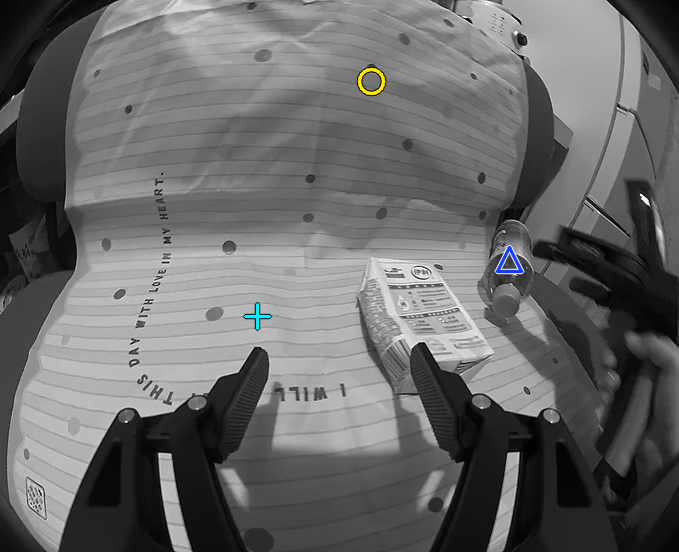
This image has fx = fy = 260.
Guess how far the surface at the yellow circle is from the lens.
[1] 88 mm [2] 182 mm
2
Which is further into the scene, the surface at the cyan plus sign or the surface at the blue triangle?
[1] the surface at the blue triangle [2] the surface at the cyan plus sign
1
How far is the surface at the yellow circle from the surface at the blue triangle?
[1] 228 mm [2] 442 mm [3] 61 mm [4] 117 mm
1
